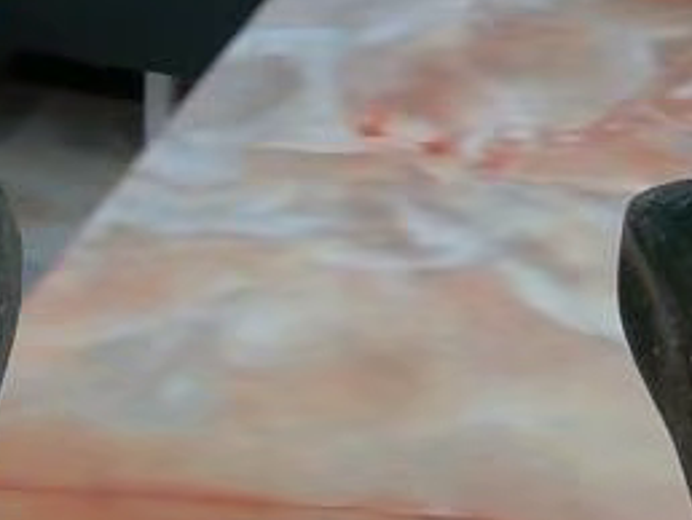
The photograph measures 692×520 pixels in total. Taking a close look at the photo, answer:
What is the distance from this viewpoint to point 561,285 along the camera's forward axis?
0.284m

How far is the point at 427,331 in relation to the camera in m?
0.264

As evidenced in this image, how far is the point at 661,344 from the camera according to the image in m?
0.099

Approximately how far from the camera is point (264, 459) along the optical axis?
224 millimetres

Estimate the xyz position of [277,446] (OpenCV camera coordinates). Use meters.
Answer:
(-0.015, 0.038, 0.228)

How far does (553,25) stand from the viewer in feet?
1.461

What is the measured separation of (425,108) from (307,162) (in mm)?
58

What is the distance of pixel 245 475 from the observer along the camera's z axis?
22.0cm

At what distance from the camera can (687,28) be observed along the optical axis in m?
0.453

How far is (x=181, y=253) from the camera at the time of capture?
0.283m

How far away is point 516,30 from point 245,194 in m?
0.175

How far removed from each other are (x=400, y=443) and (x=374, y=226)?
0.085m

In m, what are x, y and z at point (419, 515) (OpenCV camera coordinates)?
(0.013, 0.049, 0.216)

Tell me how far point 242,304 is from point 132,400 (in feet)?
0.139

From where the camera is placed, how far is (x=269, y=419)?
0.234 metres

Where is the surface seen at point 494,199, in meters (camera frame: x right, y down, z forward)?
(0.042, -0.018, 0.318)

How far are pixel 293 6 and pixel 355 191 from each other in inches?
6.10
